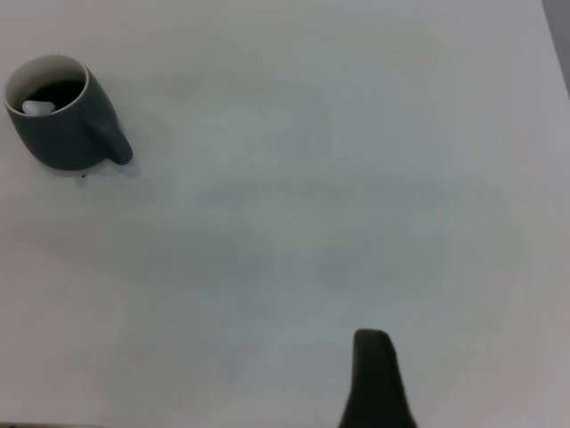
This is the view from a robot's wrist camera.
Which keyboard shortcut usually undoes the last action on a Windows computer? Ctrl+Z
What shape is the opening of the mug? The opening of the mug is round.
Range to the spot at pixel (323, 130)? Measure in centimetres. A rough figure will do. 58
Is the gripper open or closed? Can't tell from this view
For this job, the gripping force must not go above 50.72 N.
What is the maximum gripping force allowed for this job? 50.72 N
How far off is the spot at (36, 109) from the cup at (67, 134)? Measure in centimetres. A rough figure will do. 4
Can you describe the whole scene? A dark mug with a handle sits near the upper left of a mostly empty, pale tabletop. Something small and white is visible inside it. A dark, narrow shape pokes in from the bottom edge and is probably part of the gripper.
Tell me the distance from the viewpoint to the cup at (67, 134). Measure in centimetres. A rough figure will do. 51
